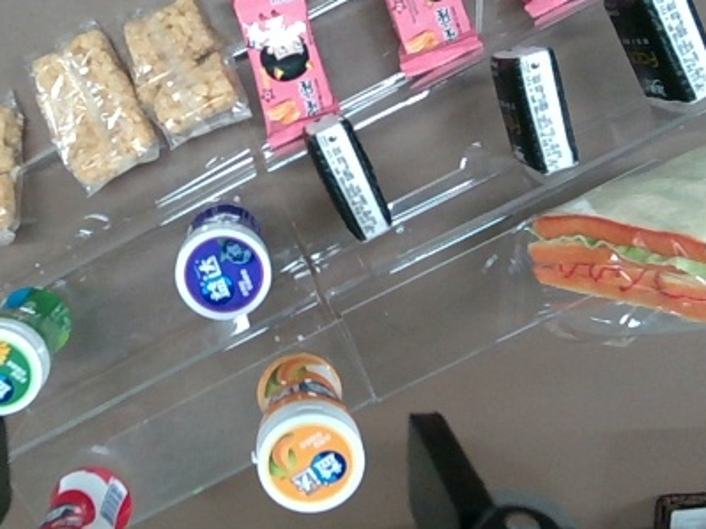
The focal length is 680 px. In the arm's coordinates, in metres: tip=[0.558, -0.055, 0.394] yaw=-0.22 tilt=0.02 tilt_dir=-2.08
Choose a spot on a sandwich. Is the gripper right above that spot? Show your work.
Sandwich: pixel (680, 237)
Spot straight below the gripper: (250, 181)
Offset right in the image ~ 0.214 m
Offset up in the image ~ 0.000 m
Image right, in the arm's axes = (cos(yaw), sin(yaw)) = (cos(-0.22), sin(-0.22)) = (0.976, -0.218)
Image up, in the arm's axes = (-sin(yaw), cos(yaw)) = (0.218, 0.976)
Move = offset right * image right + offset up * image up = 0.214 * (0.976, -0.218) + 0.000 * (0.218, 0.976) = (0.209, -0.047) m
Target = tip + move = (0.558, -0.055) + (0.209, -0.047) = (0.767, -0.102) m
Length of the move = sqrt(0.209**2 + (-0.047)**2) = 0.214 m
Lined up (within 0.02 m)? 0.214 >= 0.02, so no
